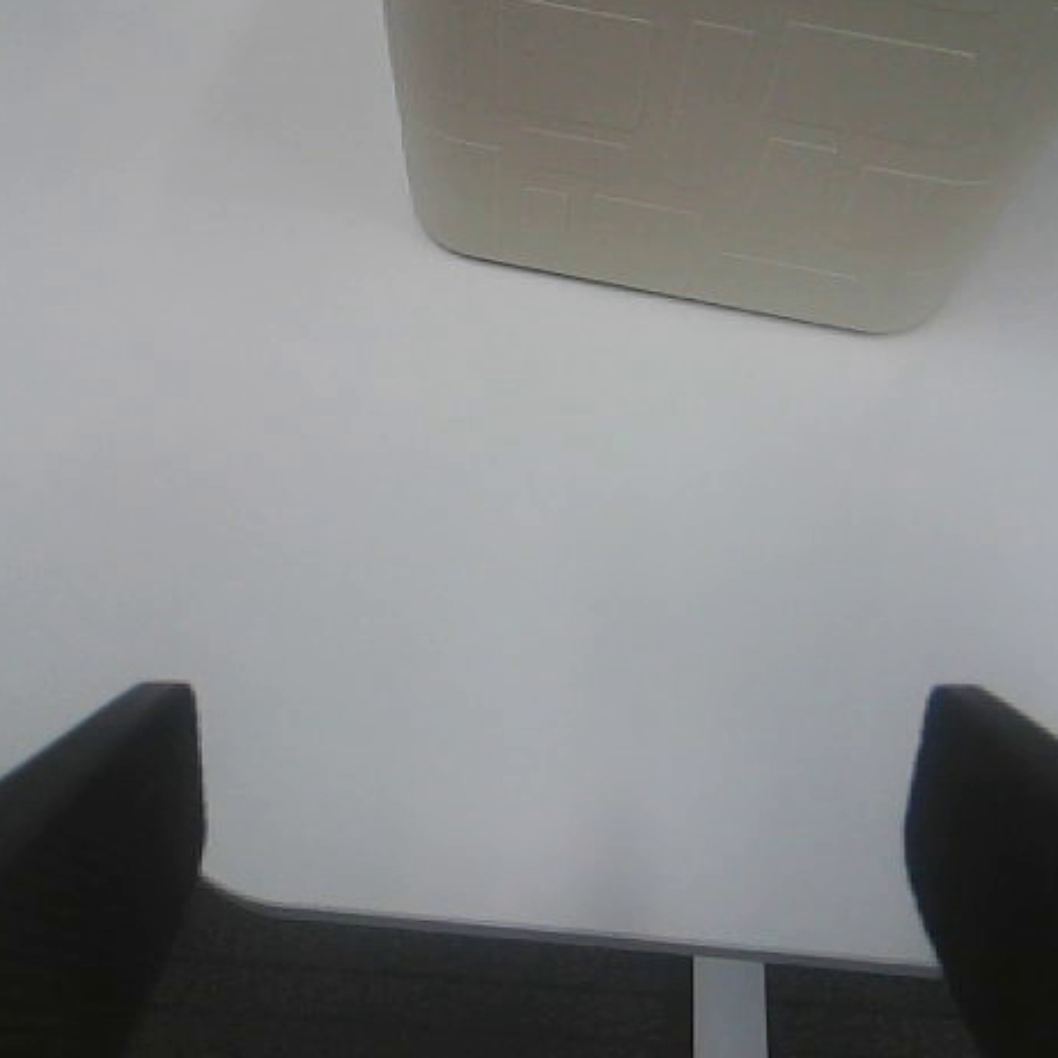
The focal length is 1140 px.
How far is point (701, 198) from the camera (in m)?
0.339
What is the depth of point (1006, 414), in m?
0.373
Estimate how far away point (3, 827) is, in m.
0.085
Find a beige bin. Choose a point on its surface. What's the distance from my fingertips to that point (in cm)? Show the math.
Where the fingertips would meet: at (560, 766), depth ≈ 12.0 cm
Beige bin: at (763, 118), depth ≈ 30.7 cm
Forward = object depth - fingertip depth = 30.7 - 12.0 = 18.7 cm
Right of the fingertips ≈ 5.4 cm
Down from the fingertips ≈ -12.4 cm
Straight-line distance = √(forward² + right² + down²) = √(18.7² + 5.4² + (-12.4)²) = 23.1 cm
